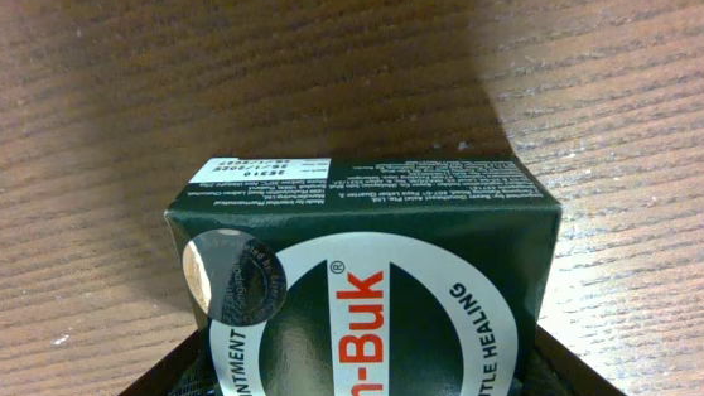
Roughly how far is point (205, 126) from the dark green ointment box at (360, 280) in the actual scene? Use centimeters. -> Somewhere around 4.4 cm.
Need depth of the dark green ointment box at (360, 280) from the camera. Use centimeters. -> Roughly 6.4 cm from the viewpoint.
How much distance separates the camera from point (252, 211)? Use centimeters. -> It's 6.3 cm away.
